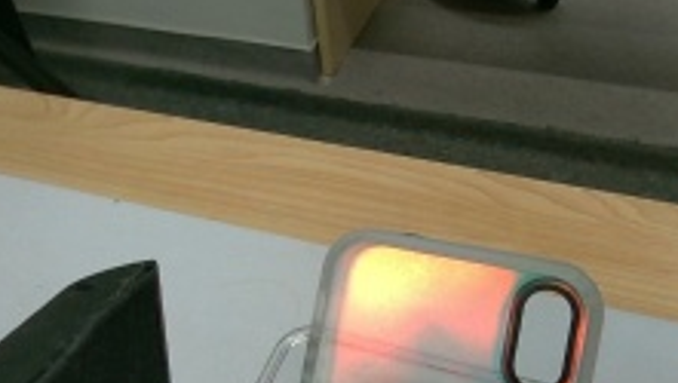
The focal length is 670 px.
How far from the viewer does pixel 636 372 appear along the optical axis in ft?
0.813

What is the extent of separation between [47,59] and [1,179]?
4.800 feet

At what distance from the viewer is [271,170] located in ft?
1.285

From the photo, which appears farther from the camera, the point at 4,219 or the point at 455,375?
the point at 4,219

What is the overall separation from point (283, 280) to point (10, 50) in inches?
53.26

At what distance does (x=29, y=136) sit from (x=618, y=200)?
35.7cm

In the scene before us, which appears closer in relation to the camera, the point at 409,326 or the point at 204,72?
the point at 409,326

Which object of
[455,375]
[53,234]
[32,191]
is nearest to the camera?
[455,375]

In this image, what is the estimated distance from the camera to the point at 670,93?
4.587 ft

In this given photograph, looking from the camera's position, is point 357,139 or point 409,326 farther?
point 357,139

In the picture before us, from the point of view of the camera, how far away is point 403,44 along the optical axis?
162.7 centimetres

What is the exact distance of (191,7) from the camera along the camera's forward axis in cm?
154.7

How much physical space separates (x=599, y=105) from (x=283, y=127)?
2.185 ft

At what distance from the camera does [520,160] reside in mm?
1282

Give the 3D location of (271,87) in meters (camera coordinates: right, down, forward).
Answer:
(-0.147, -0.231, 1.534)

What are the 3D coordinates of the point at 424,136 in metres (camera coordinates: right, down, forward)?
(0.177, -0.111, 1.360)

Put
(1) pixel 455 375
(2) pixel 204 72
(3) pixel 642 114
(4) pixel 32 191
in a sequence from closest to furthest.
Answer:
1. (1) pixel 455 375
2. (4) pixel 32 191
3. (3) pixel 642 114
4. (2) pixel 204 72

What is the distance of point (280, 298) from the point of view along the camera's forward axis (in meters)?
0.292

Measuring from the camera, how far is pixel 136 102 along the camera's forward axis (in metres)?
1.532

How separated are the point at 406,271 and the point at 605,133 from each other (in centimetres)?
126.5

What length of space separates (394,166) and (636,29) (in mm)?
1448

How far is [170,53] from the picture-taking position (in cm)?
165.8

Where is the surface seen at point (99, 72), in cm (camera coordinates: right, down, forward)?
(-55.8, -27.8, 163.8)
